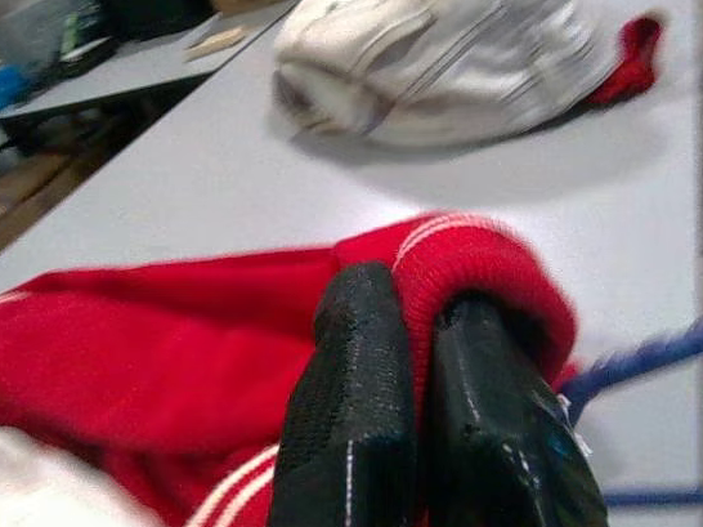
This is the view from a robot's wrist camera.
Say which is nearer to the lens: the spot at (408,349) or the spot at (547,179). the spot at (408,349)
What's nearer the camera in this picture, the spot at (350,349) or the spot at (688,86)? the spot at (350,349)
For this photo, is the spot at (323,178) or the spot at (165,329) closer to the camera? the spot at (165,329)
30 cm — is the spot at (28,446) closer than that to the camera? yep
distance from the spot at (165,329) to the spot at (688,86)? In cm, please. 41.3 cm
